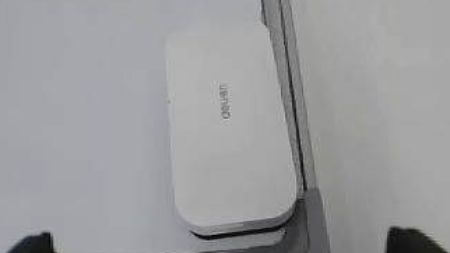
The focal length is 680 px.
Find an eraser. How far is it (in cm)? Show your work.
Pixel: (224, 126)
Endpoints: (171, 136), (286, 122)
Apparent span = √((286 − 171)² + (136 − 122)²) = 116 px
Physical span ≈ 5.9 cm
Distance = focal length × physical span / apparent span = 680 × 5.9 / 116 = 34.6 cm
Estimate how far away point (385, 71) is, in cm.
40.3
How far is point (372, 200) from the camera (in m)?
0.36
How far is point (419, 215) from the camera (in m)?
0.35
